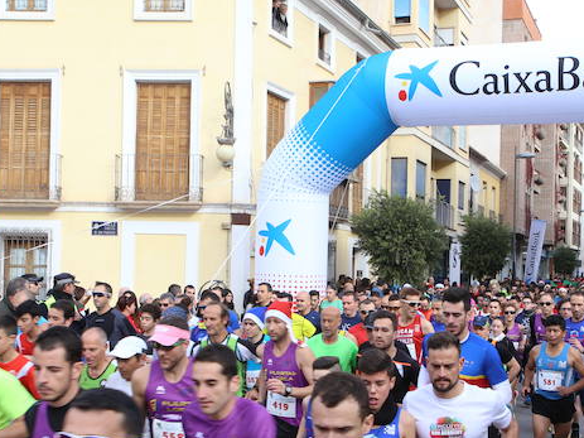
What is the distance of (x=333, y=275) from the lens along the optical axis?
24.6 metres

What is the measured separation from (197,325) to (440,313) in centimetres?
436

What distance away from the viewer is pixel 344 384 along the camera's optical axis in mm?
3368

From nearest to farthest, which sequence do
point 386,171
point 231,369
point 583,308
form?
point 231,369 → point 583,308 → point 386,171

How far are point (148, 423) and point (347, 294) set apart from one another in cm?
749

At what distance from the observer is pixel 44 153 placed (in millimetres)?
20099

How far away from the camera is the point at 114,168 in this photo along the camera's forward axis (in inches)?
783

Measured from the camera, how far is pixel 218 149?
63.8 ft

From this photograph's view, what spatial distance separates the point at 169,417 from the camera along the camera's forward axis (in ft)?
16.3

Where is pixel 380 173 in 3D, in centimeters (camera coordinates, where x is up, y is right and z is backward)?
(153, 302, -2789)

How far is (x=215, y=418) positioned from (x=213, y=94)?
52.6 ft

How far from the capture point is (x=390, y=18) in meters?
29.0

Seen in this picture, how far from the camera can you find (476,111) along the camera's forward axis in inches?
496

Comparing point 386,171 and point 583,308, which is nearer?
point 583,308

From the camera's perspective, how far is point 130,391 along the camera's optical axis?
5.48 metres

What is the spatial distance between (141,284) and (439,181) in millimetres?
18710

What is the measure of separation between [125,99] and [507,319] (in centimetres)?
1112

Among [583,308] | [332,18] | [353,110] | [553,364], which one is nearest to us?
[553,364]

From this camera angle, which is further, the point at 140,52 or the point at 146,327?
the point at 140,52

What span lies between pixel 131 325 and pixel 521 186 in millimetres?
48693

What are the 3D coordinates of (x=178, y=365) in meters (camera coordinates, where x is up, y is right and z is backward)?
(-0.91, -0.71, -5.09)

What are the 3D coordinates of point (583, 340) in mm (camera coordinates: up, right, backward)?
(-1509, 3640, -9970)

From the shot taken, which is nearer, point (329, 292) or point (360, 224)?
point (329, 292)
